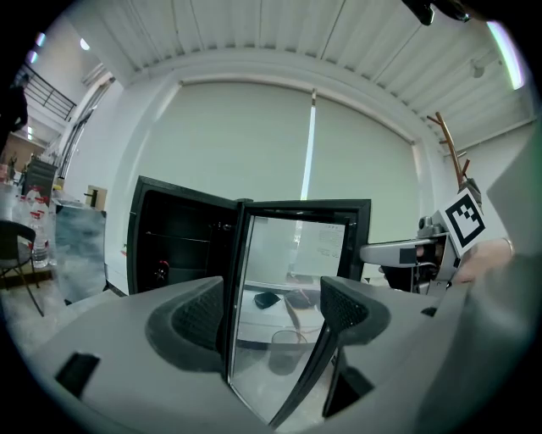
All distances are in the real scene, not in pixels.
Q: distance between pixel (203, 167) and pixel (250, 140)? 48.0 cm
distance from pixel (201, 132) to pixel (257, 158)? 64.6 cm
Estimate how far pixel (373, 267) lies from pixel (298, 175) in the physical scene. 116.6 cm
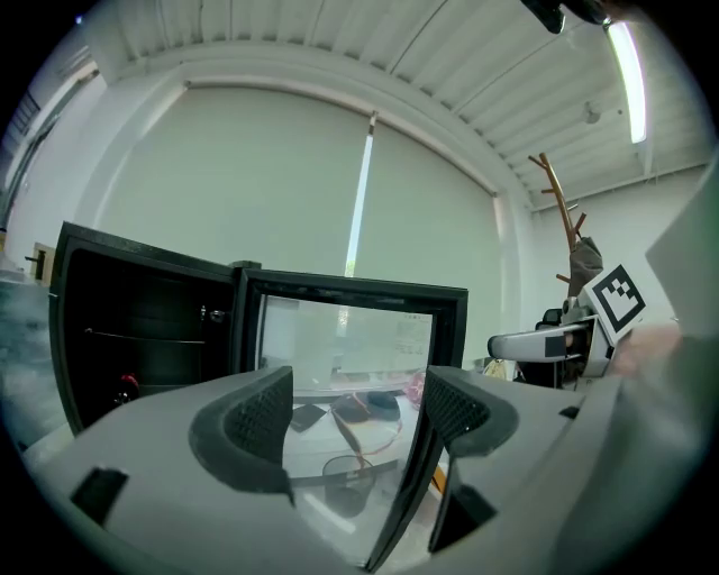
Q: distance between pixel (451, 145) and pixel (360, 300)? 196.7 cm
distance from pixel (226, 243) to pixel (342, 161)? 87.0 cm
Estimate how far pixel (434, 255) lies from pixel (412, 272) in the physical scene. 25.4 cm
